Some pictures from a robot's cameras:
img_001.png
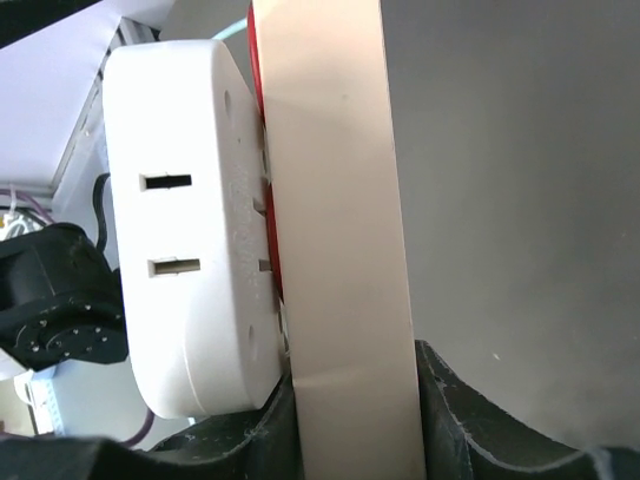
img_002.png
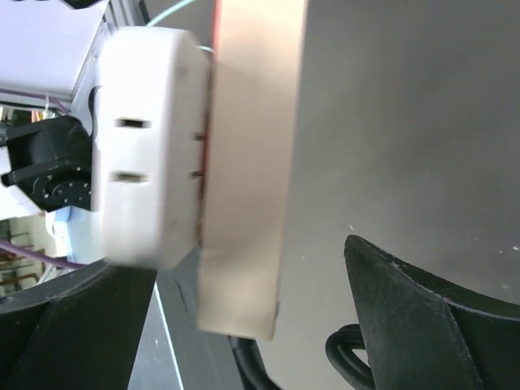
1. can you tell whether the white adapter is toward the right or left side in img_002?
Left.
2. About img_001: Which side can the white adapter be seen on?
Left.
